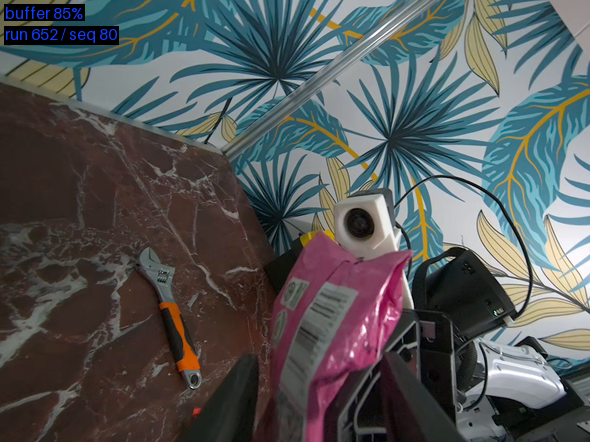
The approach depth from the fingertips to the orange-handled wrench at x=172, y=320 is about 19.7 cm.
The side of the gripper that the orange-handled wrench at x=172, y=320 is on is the left.
